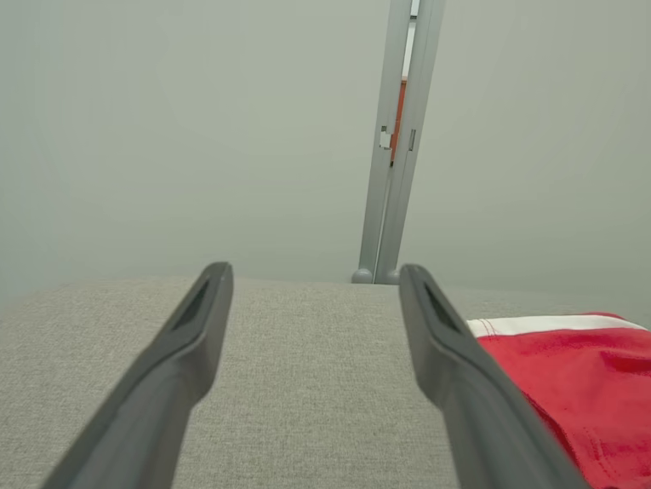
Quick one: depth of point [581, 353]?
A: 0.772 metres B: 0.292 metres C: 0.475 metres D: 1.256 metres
B

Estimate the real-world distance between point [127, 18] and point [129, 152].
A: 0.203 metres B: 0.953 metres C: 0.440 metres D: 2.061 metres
A

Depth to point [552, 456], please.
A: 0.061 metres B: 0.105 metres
A

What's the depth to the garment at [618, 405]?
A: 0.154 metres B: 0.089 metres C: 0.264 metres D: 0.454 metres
C

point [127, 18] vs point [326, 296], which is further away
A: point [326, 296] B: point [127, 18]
B

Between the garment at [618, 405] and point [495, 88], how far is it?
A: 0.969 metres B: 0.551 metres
B

